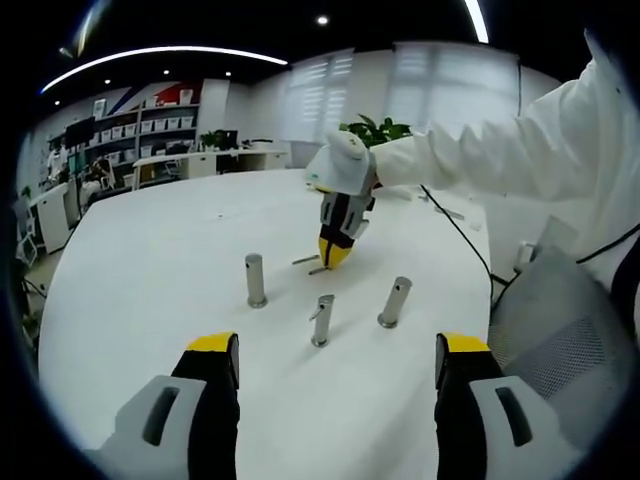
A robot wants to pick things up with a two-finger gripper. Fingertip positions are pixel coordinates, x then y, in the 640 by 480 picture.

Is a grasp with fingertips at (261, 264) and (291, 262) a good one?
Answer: No

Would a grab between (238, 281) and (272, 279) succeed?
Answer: Yes

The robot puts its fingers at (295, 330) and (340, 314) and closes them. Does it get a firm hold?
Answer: Yes

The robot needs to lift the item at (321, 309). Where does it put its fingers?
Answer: [[310, 312], [329, 334]]

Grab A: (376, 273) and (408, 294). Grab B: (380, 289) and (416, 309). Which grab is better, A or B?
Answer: B

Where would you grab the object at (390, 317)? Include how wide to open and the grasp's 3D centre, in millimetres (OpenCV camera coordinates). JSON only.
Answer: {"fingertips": [[371, 293], [418, 312]], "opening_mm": 61, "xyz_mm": [73, 69, 232]}

